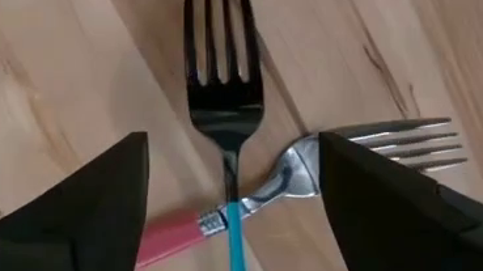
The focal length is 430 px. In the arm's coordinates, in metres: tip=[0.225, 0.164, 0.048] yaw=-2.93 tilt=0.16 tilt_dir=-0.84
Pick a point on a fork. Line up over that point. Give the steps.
Fork: at (223, 101)
Spot straight below the gripper: (236, 100)
Error right in the image ~ -0.005 m
Error up in the image ~ 0.000 m
Image right, in the arm's axes = (cos(yaw), sin(yaw)) = (cos(-2.93), sin(-2.93)) = (-0.978, -0.210)
Image up, in the arm's axes = (-sin(yaw), cos(yaw)) = (0.210, -0.978)
Move = error right * image right + error up * image up = -0.005 * (-0.978, -0.210) + 0.000 * (0.210, -0.978) = (0.005, 0.001) m
New position = tip + move = (0.225, 0.164) + (0.005, 0.001) = (0.230, 0.165) m
Distance to move = sqrt(0.005**2 + 0.001**2) = 0.005 m
Lined up to begin with (within 0.02 m)? 0.005 < 0.02, so yes
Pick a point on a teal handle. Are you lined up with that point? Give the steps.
Teal handle: at (237, 266)
Spot straight below the gripper: (236, 100)
Error right in the image ~ 0.002 m
Error up in the image ~ -0.076 m
Image right, in the arm's axes = (cos(yaw), sin(yaw)) = (cos(-2.93), sin(-2.93)) = (-0.978, -0.210)
Image up, in the arm's axes = (-sin(yaw), cos(yaw)) = (0.210, -0.978)
Move = error right * image right + error up * image up = 0.002 * (-0.978, -0.210) + (-0.076) * (0.210, -0.978) = (-0.018, 0.074) m
New position = tip + move = (0.225, 0.164) + (-0.018, 0.074) = (0.207, 0.238) m
Distance to move = sqrt((-0.018)**2 + 0.074**2) = 0.076 m
Lined up (within 0.02 m)? 0.076 >= 0.02, so no
